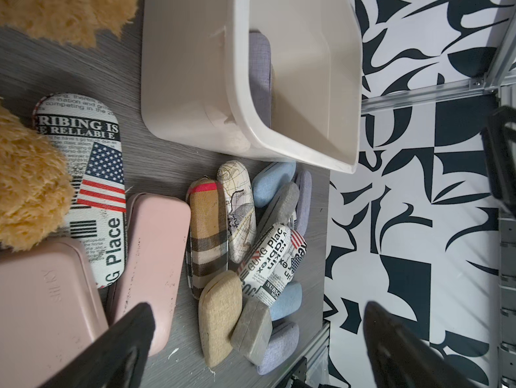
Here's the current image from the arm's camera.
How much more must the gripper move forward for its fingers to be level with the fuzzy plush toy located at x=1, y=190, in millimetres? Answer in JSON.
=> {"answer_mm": 51}
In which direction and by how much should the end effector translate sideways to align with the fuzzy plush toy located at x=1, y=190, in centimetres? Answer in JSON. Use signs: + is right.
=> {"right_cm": -14.5}
